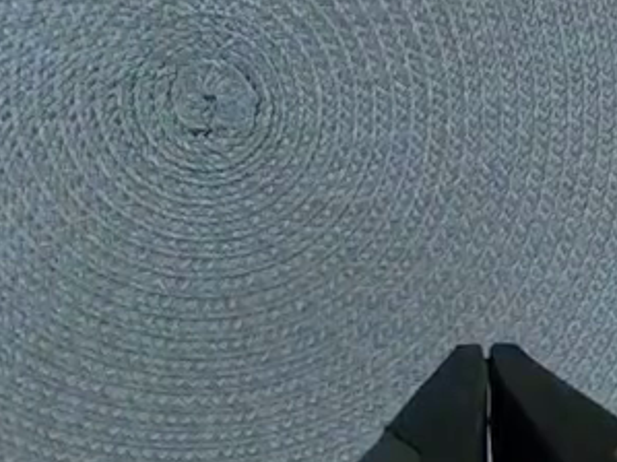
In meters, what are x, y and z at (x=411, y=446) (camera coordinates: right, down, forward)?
(0.011, 0.023, 0.068)

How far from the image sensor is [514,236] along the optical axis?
19.4 centimetres

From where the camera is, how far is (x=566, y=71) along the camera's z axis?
19.1 cm

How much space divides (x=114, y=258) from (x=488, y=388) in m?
0.128

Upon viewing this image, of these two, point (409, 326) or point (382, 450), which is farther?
point (409, 326)

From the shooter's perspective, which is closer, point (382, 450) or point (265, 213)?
point (382, 450)

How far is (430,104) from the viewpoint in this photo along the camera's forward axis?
19.0 cm

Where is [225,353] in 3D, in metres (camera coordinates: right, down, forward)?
(-0.022, 0.035, 0.193)

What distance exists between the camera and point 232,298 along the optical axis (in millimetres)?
192

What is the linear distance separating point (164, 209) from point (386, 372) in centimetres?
7.8

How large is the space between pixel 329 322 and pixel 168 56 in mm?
84

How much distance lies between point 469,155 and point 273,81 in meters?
0.059

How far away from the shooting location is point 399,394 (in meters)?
0.196

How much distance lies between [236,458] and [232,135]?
0.301 ft

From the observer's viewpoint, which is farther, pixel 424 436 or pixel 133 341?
pixel 133 341

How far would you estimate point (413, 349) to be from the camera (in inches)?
7.67

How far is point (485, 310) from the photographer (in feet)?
0.639

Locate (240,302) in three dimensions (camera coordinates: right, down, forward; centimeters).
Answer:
(-1.8, 2.0, 19.2)

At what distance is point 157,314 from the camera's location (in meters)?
0.191

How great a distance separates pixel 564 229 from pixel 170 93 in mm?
119

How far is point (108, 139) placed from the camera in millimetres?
187
